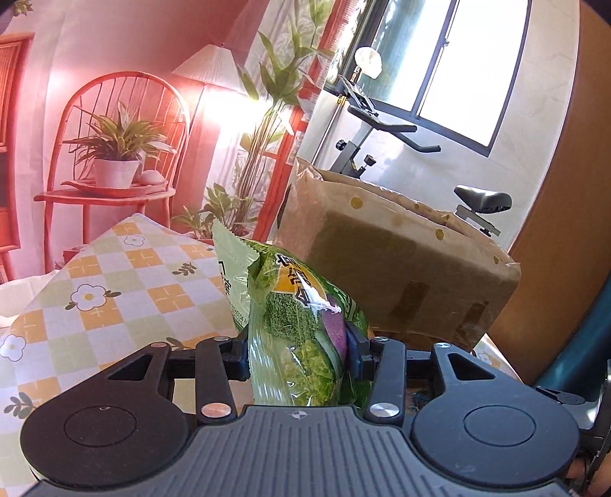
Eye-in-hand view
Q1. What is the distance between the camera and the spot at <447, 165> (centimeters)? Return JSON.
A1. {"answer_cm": 119.9}

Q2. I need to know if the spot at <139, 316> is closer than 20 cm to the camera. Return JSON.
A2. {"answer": false}

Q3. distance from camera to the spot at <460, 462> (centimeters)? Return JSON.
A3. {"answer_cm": 3.8}

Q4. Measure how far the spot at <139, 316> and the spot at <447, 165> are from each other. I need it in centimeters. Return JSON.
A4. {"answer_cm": 137.4}

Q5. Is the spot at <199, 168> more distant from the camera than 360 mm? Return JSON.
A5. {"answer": true}

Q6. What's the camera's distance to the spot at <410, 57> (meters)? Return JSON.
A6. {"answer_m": 1.348}

